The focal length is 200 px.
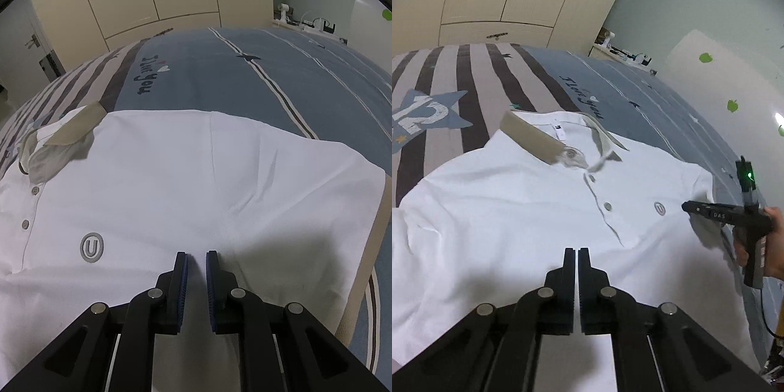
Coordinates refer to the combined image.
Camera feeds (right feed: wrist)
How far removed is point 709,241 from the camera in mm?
323

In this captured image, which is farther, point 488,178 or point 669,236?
point 669,236

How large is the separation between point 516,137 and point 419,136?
165 millimetres

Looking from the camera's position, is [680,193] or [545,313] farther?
[680,193]

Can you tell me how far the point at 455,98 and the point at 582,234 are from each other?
34.7cm

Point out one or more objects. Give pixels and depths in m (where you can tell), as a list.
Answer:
- beige collar [530, 136]: 0.256 m
- green light [750, 175]
- white polo shirt [517, 222]: 0.200 m
- chest logo [660, 208]: 0.309 m

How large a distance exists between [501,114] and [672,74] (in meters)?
1.279

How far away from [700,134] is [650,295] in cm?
76.5

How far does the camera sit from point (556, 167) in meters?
0.265

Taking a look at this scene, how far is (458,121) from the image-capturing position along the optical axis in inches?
9.84

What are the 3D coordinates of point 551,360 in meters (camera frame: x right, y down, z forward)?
(-0.032, 0.156, 0.133)

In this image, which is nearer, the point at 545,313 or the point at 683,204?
the point at 545,313

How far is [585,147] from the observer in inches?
12.04

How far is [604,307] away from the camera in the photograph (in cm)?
7.4

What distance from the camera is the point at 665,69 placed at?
3.582 ft

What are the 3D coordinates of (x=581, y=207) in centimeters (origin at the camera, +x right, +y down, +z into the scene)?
(-0.8, 1.5, 24.7)

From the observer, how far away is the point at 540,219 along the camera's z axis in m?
0.215

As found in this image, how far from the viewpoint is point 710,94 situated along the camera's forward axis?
0.924 metres
